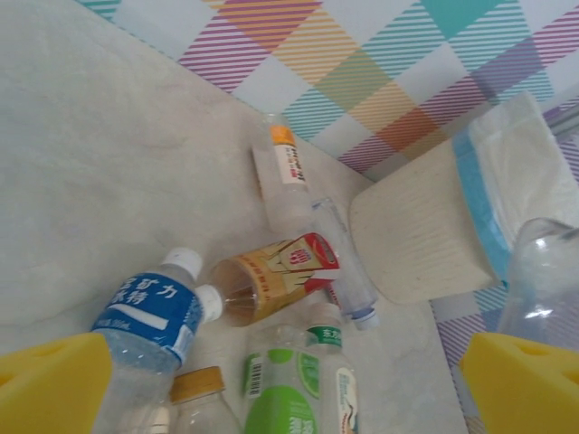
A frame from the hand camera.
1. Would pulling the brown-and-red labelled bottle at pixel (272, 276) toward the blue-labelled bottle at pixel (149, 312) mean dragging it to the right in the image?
no
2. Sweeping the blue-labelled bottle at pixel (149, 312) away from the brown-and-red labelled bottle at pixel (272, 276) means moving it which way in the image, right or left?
left
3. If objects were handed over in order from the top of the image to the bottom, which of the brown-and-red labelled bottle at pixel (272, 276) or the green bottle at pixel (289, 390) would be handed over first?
the brown-and-red labelled bottle
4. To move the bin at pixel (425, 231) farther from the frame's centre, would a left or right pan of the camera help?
left
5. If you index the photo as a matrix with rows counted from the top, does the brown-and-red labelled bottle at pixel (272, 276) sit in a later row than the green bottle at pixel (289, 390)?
no
